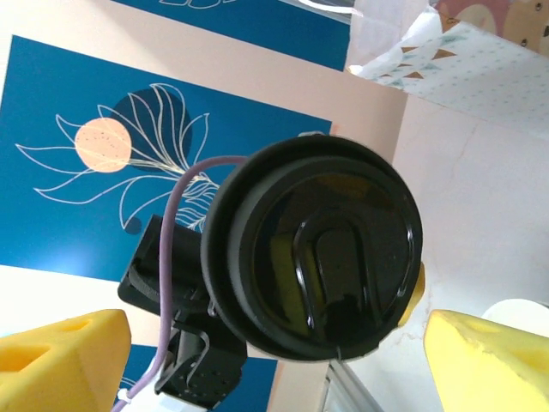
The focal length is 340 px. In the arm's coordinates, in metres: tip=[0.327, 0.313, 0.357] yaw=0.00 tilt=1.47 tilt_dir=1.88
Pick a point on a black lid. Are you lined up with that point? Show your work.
Black lid: at (311, 239)
Spot straight below the gripper: right of the picture
Gap right in the picture ≈ 0.005 m, after correcting for the viewing angle (in raw pixels, the point is left of the landing spot)
Gap up in the picture ≈ 0.029 m
Picture right, in the arm's axes = (cos(yaw), sin(yaw)) = (cos(0.00), sin(0.00)) = (1.000, 0.000)
Picture up, in the arm's axes = (-sin(yaw), cos(yaw)) = (0.000, 1.000)
Move = gap right × picture right + gap up × picture up = 0.005 × (1.000, 0.000) + 0.029 × (0.000, 1.000) = (0.005, 0.029) m
Target = tip + move = (0.327, 0.313) + (0.005, 0.029) = (0.332, 0.342) m
Length of the move = √(0.005² + 0.029²) = 0.029 m
Lined up (within 0.02 m)? 0.029 ≥ 0.02, so no
